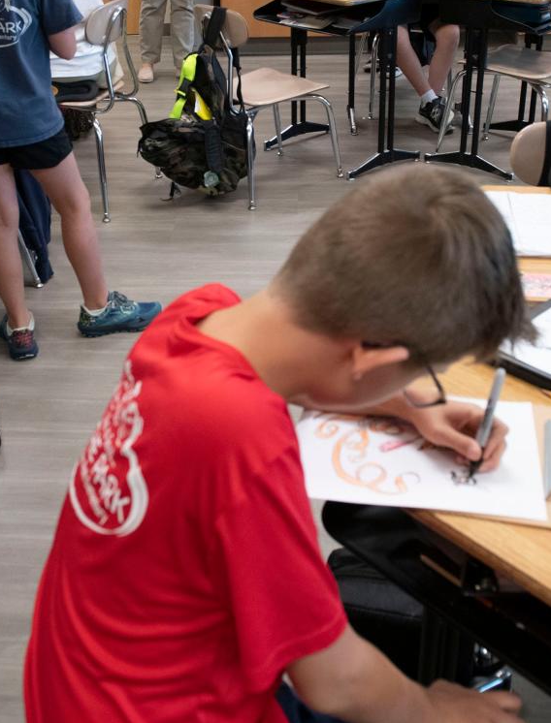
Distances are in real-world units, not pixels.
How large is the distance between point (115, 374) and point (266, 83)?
6.41ft

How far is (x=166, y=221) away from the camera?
160 inches

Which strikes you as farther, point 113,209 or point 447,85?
point 447,85

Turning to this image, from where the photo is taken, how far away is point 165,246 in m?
3.83

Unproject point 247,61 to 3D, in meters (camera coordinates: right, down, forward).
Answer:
(-0.18, -1.99, 6.50)

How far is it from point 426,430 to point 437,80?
4197 millimetres

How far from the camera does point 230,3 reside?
6503 mm

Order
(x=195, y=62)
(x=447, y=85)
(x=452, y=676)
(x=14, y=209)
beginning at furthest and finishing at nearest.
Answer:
1. (x=447, y=85)
2. (x=195, y=62)
3. (x=14, y=209)
4. (x=452, y=676)

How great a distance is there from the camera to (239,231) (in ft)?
12.9

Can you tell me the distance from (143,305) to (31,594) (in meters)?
1.31

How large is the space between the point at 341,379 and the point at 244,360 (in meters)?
0.09

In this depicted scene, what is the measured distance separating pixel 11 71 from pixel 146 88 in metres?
3.30

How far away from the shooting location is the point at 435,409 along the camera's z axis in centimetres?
125

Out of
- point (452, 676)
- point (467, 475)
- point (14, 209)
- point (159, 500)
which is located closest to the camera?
point (159, 500)

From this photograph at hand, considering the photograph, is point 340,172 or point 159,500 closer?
point 159,500

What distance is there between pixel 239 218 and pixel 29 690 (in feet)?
10.5

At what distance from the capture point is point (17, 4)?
99.5 inches

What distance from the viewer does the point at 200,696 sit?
911mm

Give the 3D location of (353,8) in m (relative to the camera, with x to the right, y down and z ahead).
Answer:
(0.35, -1.57, 4.36)

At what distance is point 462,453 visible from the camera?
122cm

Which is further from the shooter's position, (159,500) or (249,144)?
(249,144)

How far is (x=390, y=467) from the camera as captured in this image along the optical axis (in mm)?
1221

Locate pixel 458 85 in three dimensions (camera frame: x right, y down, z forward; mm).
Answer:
(1042, -1576, 5663)
